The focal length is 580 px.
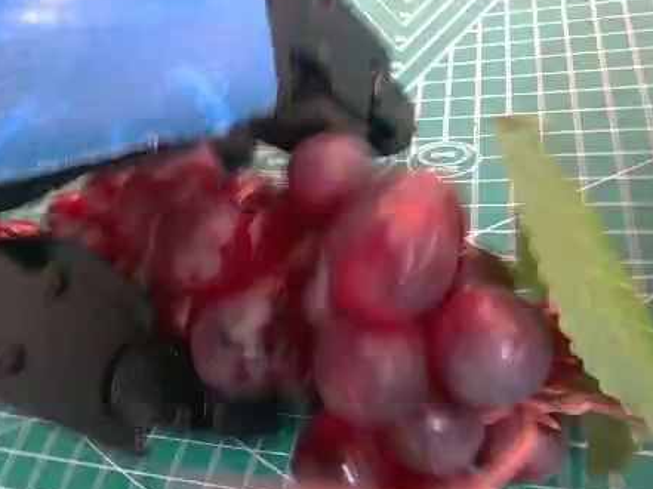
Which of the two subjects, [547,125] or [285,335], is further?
[547,125]

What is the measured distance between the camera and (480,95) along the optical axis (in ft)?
0.661

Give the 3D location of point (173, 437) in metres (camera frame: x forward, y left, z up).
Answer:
(0.136, 0.037, -0.047)

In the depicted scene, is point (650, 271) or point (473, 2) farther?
point (473, 2)

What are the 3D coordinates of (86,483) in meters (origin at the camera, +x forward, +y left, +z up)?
(0.132, 0.057, -0.057)

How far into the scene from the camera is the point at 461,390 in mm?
85

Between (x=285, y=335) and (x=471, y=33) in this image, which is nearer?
(x=285, y=335)

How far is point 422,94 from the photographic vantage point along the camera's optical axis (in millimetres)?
208

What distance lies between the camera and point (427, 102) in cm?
20.4

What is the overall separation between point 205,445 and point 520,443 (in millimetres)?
72

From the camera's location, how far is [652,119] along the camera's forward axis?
0.179 meters

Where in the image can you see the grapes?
(379,335)

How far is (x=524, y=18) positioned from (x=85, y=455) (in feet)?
0.695

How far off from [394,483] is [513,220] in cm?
9.7

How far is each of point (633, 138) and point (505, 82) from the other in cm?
4.6

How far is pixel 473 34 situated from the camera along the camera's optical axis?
227mm

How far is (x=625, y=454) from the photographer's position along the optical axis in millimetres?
108

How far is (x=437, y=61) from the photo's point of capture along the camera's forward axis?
0.219 m
